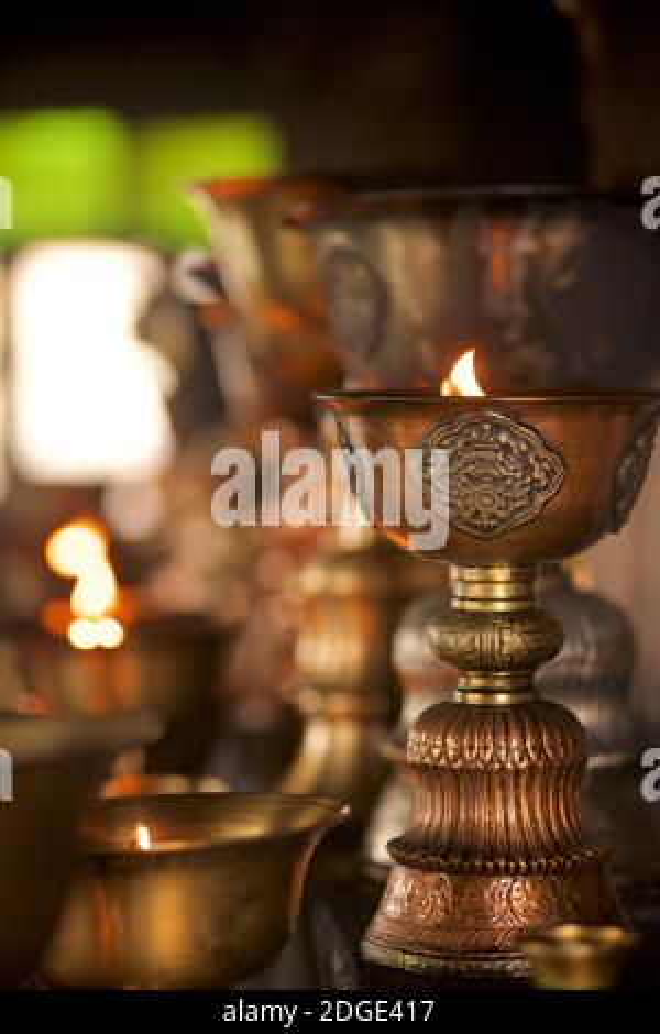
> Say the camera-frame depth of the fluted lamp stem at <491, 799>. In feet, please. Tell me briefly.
Around 4.1 ft.
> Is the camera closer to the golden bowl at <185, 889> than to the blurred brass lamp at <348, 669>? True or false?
True.
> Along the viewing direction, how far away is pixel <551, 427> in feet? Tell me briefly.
Estimated at 3.9 ft.
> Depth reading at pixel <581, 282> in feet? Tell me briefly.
4.5 ft or so.
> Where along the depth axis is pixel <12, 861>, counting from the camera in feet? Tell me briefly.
About 3.6 ft.
